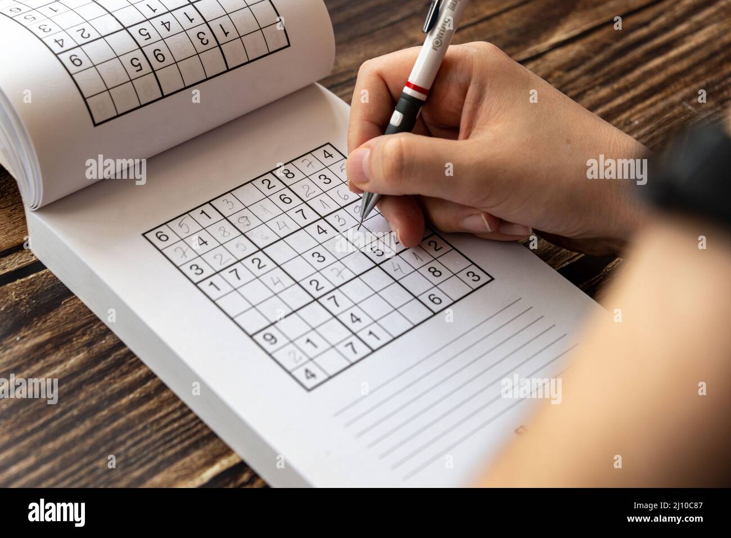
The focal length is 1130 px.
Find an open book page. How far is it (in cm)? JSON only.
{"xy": [313, 304], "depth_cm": 43.2}
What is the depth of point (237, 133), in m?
0.50
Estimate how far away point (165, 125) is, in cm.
47.0
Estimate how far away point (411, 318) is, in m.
0.43
